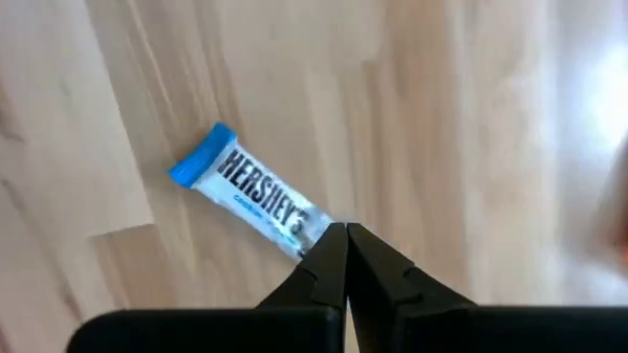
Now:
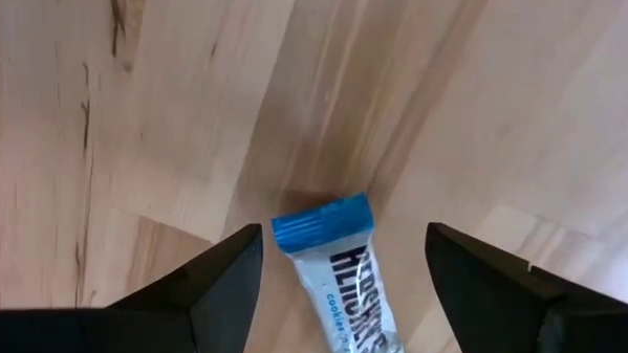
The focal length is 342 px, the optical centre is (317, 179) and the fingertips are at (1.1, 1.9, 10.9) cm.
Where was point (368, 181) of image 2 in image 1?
[217, 112]
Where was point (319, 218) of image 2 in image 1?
[197, 152]
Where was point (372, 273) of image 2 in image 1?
[256, 167]
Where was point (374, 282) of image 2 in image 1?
[262, 172]
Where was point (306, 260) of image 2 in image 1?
[203, 182]
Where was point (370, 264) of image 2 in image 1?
[249, 160]
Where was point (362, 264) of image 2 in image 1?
[242, 162]
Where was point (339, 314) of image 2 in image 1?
[251, 206]
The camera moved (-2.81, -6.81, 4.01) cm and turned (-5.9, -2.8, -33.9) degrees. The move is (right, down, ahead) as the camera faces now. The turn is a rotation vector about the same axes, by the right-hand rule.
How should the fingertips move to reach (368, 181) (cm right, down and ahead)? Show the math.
In image 1: (217, 112)
Lens distortion: small
With the camera's turn undone = (217, 112) rotated by (5.9, 2.8, 33.9) degrees = (297, 36)
Shift in y = 36 − 181 = -145 px
Pixels from centre = 36 − 179 = -143 px
Depth = (focal length × move down − pixels from centre × move ahead) ÷ shift = (342 × (-6.81) − (-143) × 4.01) ÷ (-145) = (-2329.02 − (-573.43)) ÷ (-145) = -1755.59 ÷ (-145) = 12.1 cm
Right of the camera = (x − centre x) × depth ÷ focal length = (368 − 317) × 12.1 ÷ 342 = 1.8 cm
Down from the camera = (y − centre y) × depth ÷ focal length = (181 − 179) × 12.1 ÷ 342 = 0.1 cm
From the fingertips = (right, down, depth) − fingertips = (1.8, 0.1, 12.1) − (1.1, 1.9, 10.9) = (0.7, -1.8, 1.2) cm
Would closing now pinch that exact spot? no
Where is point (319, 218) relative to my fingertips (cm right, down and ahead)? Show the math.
In image 1: (197, 152)
Lens distortion: small
With the camera's turn undone = (197, 152) rotated by (5.9, 2.8, 33.9) degrees = (258, 60)
Shift in y = 60 − 218 = -158 px
Pixels from centre = 60 − 179 = -119 px
Depth = (focal length × move down − pixels from centre × move ahead) ÷ shift = (342 × (-6.81) − (-119) × 4.01) ÷ (-158) = (-2329.02 − (-477.19)) ÷ (-158) = -1851.83 ÷ (-158) = 11.7 cm
Right of the camera = (x − centre x) × depth ÷ focal length = (319 − 317) × 11.7 ÷ 342 = 0.1 cm
Down from the camera = (y − centre y) × depth ÷ focal length = (218 − 179) × 11.7 ÷ 342 = 1.3 cm
From the fingertips = (right, down, depth) − fingertips = (0.1, 1.3, 11.7) − (1.1, 1.9, 10.9) = (-1.0, -0.6, 0.8) cm
Would closing now pinch that exact spot? maybe
